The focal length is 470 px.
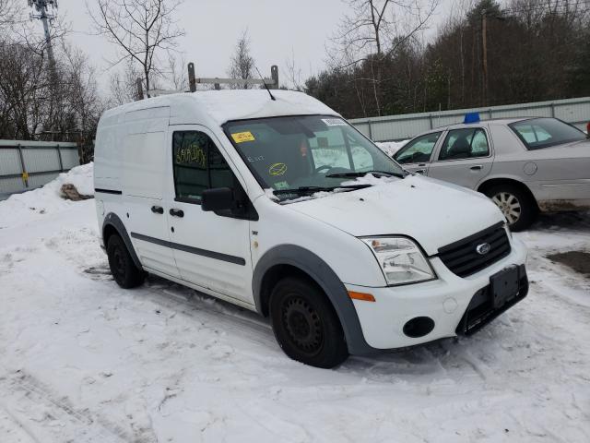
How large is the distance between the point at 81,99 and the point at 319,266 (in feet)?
81.3

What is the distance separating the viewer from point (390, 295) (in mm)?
2947

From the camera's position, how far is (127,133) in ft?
17.9

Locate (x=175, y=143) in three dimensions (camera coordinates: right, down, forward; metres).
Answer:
(-1.16, -0.76, 4.58)

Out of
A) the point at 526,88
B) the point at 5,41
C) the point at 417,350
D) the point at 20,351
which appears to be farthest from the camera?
the point at 526,88

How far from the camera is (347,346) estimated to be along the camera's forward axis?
3.34m

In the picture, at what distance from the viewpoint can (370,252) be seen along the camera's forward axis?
9.80ft

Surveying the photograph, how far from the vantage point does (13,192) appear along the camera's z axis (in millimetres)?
14531

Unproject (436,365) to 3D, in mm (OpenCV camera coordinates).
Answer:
(1031, 1045, 3428)

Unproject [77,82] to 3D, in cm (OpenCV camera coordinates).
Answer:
(-1128, -721, 2445)

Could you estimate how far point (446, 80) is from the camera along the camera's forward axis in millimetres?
30250

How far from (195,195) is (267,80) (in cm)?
228

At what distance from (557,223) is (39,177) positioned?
16125 millimetres

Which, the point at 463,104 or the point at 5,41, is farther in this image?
the point at 463,104

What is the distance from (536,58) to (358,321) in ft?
105

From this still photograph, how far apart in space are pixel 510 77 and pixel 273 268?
31.1 metres

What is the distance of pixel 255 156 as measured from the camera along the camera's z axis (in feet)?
12.8

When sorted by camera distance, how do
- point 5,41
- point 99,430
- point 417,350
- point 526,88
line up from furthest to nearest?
point 526,88 > point 5,41 > point 417,350 > point 99,430

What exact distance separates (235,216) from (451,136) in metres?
4.84

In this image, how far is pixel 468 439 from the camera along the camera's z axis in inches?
101

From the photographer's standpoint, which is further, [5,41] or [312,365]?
[5,41]

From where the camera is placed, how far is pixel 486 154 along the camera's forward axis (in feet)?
22.7
